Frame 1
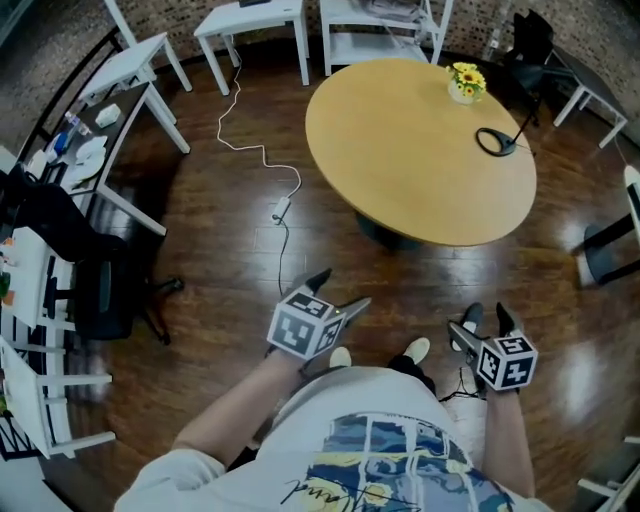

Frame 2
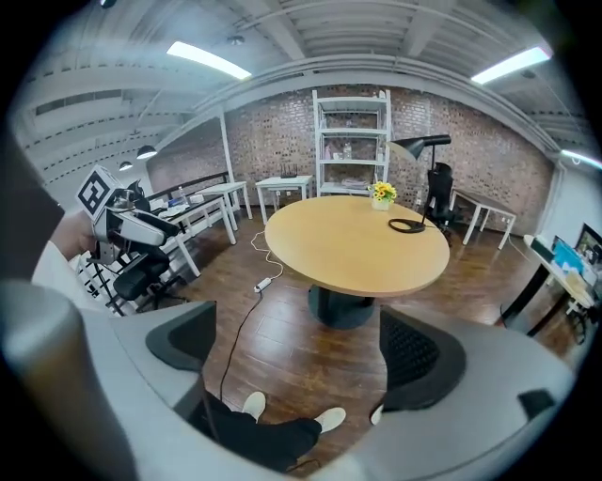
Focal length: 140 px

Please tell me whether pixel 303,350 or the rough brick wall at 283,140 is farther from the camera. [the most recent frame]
rough brick wall at 283,140
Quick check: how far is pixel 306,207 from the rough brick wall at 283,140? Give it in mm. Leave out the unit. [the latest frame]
2257
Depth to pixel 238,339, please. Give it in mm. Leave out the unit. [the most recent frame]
907
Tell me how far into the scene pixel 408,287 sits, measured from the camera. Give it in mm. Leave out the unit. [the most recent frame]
350
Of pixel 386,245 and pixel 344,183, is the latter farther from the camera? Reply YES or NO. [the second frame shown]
YES.
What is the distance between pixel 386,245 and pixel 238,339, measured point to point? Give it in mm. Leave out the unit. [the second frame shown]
1182
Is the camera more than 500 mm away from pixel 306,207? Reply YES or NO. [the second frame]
YES.
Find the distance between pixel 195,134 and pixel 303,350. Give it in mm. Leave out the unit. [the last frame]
4988
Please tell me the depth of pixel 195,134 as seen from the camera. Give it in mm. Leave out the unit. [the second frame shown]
2860
